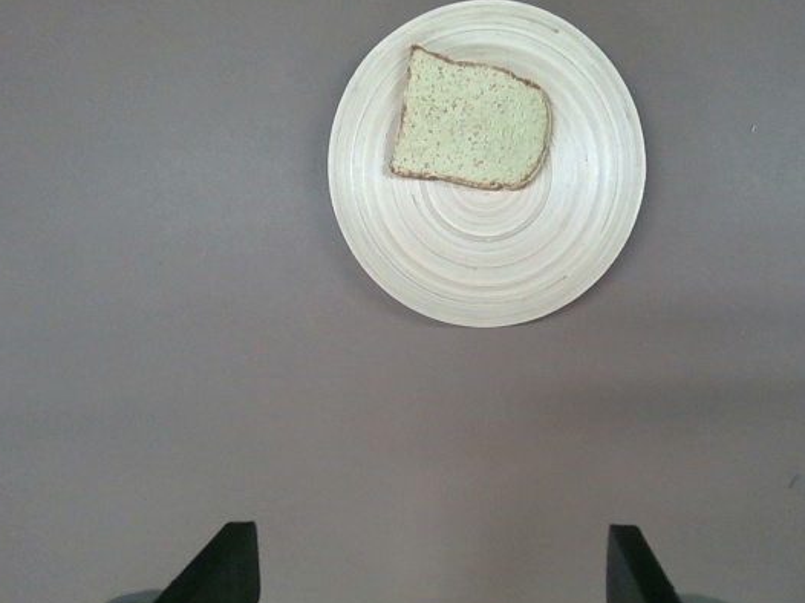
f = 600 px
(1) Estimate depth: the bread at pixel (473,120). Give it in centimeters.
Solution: 56 cm
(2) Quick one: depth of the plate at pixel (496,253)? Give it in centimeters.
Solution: 60 cm
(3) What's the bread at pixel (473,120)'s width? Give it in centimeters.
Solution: 14 cm
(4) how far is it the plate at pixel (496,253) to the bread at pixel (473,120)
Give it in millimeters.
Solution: 129 mm
